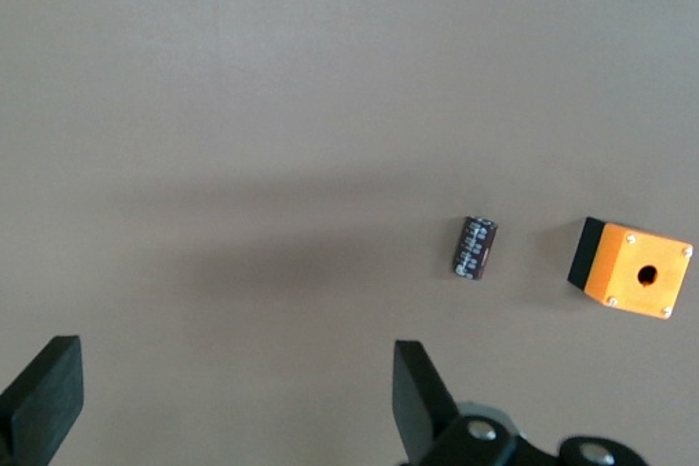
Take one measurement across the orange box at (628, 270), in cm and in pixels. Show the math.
Physical size ≈ 7.9 cm
Opposite edges: (619, 307), (639, 230)
Apparent size = sqrt((639 - 619)^2 + (307 - 230)^2) = 80 px
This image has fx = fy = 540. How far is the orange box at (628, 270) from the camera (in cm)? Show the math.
Depth = focal length * physical size / apparent size = 540 * 7.9 / 80 = 53.3 cm
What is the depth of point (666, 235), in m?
0.580
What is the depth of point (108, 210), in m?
0.559
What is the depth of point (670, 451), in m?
0.619
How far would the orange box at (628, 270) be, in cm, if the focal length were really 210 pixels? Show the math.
Depth = focal length * physical size / apparent size = 210 * 7.9 / 80 = 20.7 cm
